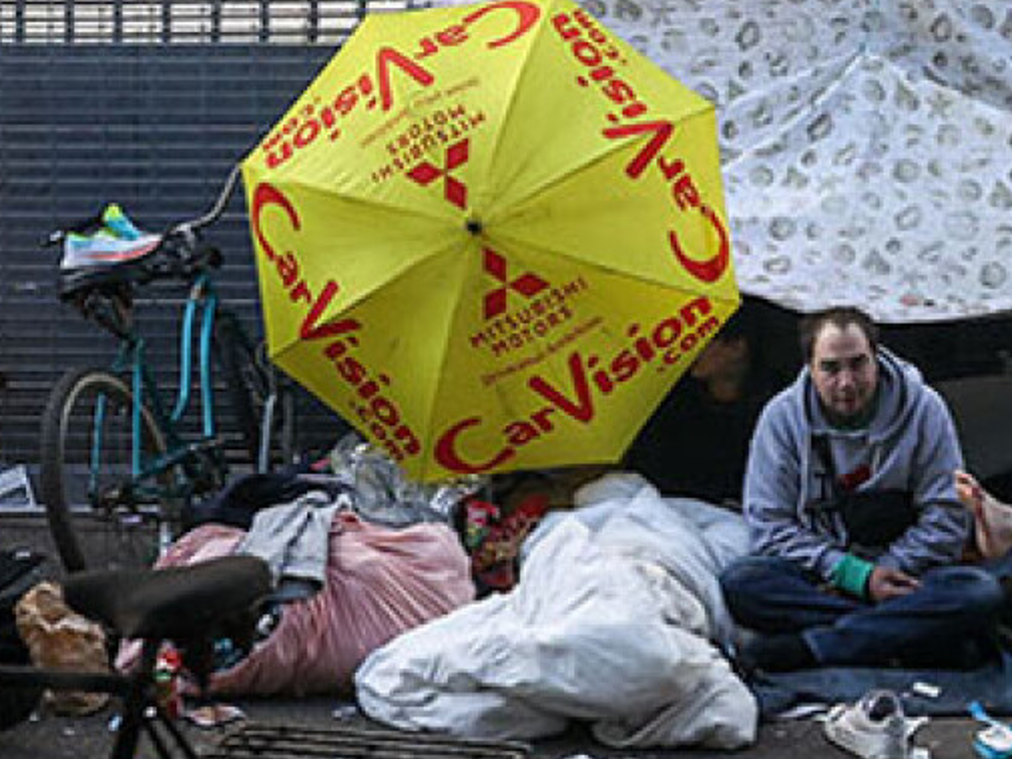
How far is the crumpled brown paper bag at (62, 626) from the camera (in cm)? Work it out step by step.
Edge pixels: (27, 589), (103, 672)
Real span ≈ 32.4 cm
Span in the image = √((103 − 27)² + (672 − 589)²) = 113 px
Focal length ≈ 2420 px
Distance from the camera = focal length × real span / span in the image = 2420 × 32.4 / 113 = 693.9 cm
